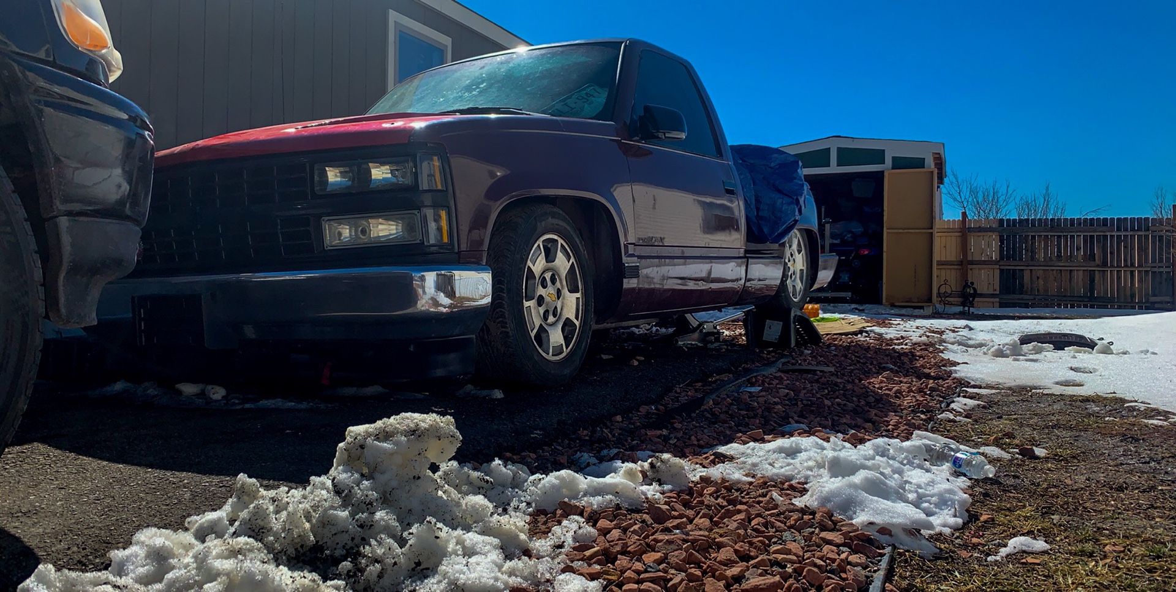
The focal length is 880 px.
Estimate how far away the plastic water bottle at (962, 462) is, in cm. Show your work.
Endpoints: (928, 452), (995, 471)
Actual size ~ 23.9 cm
Size in pixels = sqrt((995 - 928)**2 + (471 - 452)**2) = 70 px
Depth = focal length * actual size / size in pixels = 880 * 23.9 / 70 = 300.5 cm
